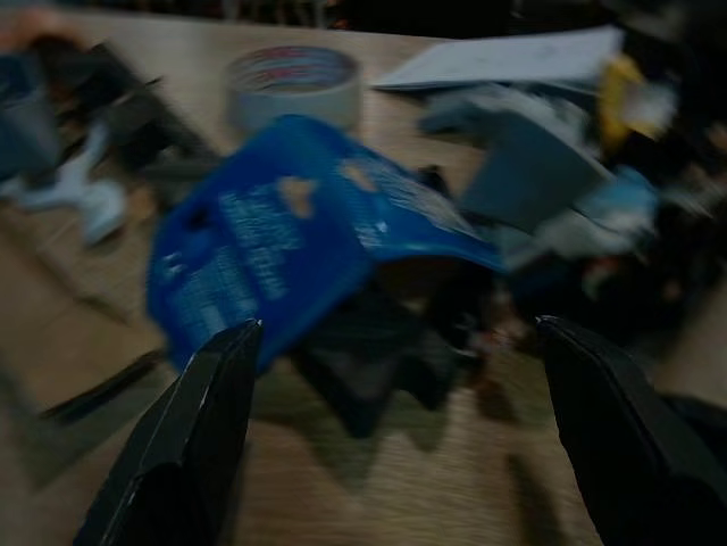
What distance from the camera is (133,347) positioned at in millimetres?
137

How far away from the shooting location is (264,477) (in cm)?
11.6

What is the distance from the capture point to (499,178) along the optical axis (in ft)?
0.56

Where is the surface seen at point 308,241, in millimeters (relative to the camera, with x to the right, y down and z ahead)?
(-14, -7, 122)

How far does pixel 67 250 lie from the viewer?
0.593ft

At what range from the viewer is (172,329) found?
137mm

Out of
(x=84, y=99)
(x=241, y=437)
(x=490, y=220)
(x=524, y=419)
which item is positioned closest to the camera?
(x=241, y=437)

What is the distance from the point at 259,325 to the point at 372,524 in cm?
5.3

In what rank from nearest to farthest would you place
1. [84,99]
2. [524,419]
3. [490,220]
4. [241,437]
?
[241,437] → [524,419] → [490,220] → [84,99]

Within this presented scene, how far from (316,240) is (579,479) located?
78mm

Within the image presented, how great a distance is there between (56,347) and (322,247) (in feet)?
0.29

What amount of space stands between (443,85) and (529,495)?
249mm

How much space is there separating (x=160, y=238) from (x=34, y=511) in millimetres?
81

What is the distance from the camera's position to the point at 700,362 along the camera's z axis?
11.9cm

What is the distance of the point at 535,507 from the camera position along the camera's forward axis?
0.11m

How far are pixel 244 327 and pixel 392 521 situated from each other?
0.189ft

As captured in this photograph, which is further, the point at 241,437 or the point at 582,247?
the point at 582,247

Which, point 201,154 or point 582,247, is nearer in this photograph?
point 582,247

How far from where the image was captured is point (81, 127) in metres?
0.24

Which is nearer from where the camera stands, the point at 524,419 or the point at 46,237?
the point at 524,419

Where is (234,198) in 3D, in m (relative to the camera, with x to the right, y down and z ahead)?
(-0.040, -0.021, 0.142)

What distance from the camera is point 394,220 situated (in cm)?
12.4

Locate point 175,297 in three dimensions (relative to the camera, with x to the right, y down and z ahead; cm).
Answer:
(-5.7, 0.9, 14.0)
